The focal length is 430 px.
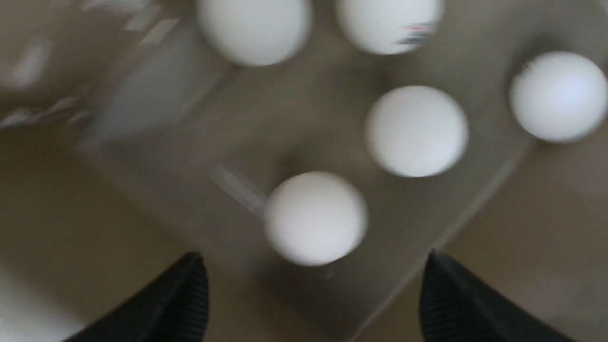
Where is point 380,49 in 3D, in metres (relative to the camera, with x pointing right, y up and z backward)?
(0.032, 0.055, -0.185)

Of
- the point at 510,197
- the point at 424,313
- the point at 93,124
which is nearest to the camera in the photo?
the point at 424,313

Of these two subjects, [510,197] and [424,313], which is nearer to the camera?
[424,313]

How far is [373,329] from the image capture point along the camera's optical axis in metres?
0.217

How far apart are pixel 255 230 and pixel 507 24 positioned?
16.3cm

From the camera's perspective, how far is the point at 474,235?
0.718ft

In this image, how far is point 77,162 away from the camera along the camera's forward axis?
0.582 ft

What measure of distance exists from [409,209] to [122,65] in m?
0.148

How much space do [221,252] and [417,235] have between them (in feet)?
0.324

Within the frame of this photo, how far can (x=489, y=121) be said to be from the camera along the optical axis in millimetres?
221

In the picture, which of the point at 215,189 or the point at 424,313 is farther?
the point at 215,189

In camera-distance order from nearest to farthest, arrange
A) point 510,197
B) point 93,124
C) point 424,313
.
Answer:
point 424,313
point 93,124
point 510,197

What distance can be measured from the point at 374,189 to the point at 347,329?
72mm

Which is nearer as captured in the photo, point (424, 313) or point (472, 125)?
point (424, 313)

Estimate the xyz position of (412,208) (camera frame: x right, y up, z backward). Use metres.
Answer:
(0.054, -0.016, -0.216)

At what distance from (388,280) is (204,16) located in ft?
0.496

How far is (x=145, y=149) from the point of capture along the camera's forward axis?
0.186m

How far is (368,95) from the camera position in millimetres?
203

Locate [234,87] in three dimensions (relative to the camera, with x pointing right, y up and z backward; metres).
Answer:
(-0.031, 0.039, -0.189)

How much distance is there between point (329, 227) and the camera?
183 millimetres

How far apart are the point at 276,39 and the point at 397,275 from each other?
5.10 inches

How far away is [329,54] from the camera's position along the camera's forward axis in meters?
0.196

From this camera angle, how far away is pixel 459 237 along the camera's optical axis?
22.3 cm
